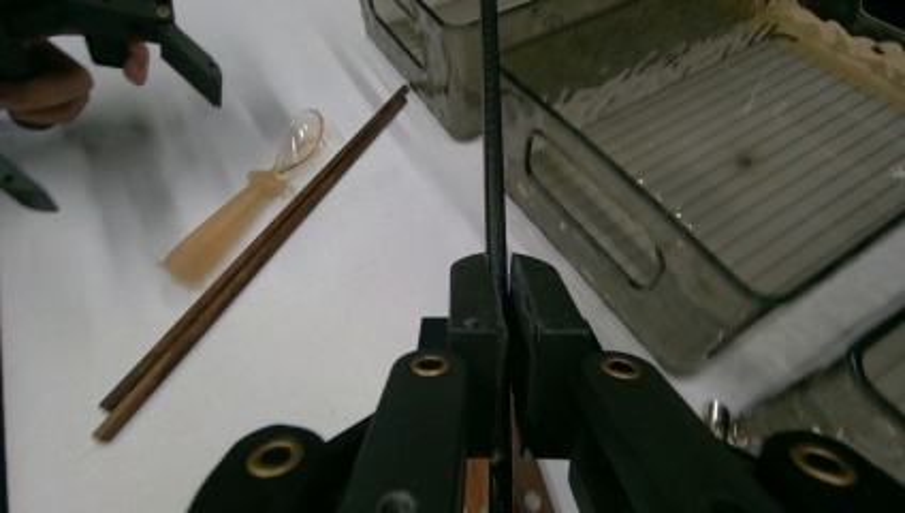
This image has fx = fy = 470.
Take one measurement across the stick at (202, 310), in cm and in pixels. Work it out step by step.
Actual span ≈ 25.3 cm
Edges: (94, 434), (395, 92)
Span in pixels = √((395 - 94)² + (434 - 92)²) = 456 px
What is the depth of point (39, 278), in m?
0.252
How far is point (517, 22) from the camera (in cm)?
23.6
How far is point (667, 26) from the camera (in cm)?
26.7
